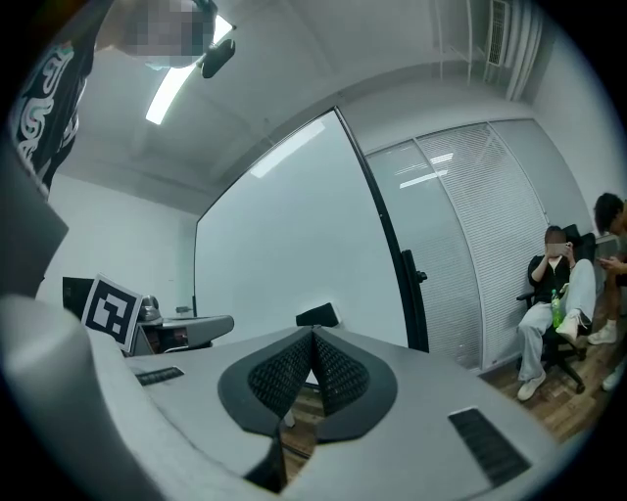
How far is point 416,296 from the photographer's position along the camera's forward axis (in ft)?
0.776

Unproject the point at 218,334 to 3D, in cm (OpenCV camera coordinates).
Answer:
(-11.2, 10.0, 14.4)

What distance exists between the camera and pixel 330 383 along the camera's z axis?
70mm

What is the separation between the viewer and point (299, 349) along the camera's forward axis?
3.19 inches

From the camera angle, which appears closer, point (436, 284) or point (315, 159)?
point (315, 159)

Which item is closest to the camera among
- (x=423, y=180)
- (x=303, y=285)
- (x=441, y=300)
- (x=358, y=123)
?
(x=303, y=285)

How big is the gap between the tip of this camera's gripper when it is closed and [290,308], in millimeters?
308

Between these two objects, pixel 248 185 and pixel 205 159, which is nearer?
pixel 248 185

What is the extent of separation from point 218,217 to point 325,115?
0.714 m

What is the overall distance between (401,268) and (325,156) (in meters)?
0.374

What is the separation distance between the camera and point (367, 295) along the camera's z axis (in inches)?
11.56

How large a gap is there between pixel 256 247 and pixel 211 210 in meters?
0.608

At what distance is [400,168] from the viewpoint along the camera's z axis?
1275 mm

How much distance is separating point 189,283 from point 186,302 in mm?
267

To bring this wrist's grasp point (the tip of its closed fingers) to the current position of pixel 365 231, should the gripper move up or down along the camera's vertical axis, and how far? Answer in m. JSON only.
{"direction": "up", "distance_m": 0.094}

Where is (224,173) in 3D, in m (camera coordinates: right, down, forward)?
(-1.660, -1.429, 2.339)

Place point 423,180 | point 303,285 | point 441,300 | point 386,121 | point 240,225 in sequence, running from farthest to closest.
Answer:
point 386,121, point 423,180, point 441,300, point 240,225, point 303,285

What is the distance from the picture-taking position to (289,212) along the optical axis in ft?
1.443

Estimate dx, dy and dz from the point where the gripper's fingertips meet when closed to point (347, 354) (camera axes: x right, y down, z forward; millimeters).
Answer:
(23, -1, -43)

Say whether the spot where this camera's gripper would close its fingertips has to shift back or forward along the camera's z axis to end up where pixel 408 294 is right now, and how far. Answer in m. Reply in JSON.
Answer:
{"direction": "forward", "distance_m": 0.143}

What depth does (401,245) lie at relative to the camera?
1200 mm

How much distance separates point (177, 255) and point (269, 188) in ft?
6.778

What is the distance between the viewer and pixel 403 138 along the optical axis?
4.176 ft

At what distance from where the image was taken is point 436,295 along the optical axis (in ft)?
3.249

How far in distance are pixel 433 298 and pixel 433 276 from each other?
0.620 feet

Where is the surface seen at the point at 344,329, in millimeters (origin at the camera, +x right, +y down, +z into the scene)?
(69, 179, 306)

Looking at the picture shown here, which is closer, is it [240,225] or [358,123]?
[240,225]
